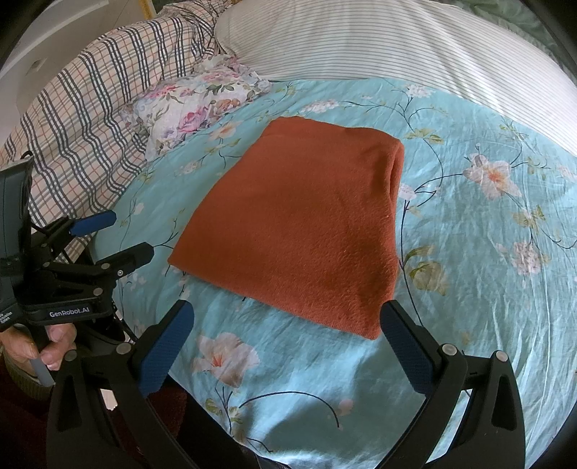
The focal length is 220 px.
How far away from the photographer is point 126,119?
460 mm

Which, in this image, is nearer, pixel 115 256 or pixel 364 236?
pixel 115 256

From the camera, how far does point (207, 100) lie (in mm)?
544

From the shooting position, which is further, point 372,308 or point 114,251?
point 114,251

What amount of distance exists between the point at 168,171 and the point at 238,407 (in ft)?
1.606

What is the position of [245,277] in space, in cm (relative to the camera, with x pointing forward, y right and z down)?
(20.4, -3.8, 3.7)

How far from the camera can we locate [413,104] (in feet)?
1.176

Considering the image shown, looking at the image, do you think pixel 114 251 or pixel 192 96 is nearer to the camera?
pixel 114 251

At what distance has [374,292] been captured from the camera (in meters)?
0.162

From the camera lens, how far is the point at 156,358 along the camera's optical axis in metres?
0.067

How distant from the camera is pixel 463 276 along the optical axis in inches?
6.41

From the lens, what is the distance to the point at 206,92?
53.8 centimetres

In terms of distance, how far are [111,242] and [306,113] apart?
0.495 m

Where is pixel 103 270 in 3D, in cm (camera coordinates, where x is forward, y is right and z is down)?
(11.7, -12.9, 2.3)

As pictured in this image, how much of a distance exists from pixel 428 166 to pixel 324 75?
43.8cm

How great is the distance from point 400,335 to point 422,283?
0.409 ft

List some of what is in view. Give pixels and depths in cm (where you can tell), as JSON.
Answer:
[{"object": "striped cover", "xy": [396, 39]}, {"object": "rust-orange garment", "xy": [307, 224], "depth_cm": 21.8}, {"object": "plaid blanket", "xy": [83, 119]}, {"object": "turquoise floral sheet", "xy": [486, 252]}, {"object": "floral pillow", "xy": [194, 105], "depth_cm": 53.3}]

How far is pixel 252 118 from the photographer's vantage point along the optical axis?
0.498 metres
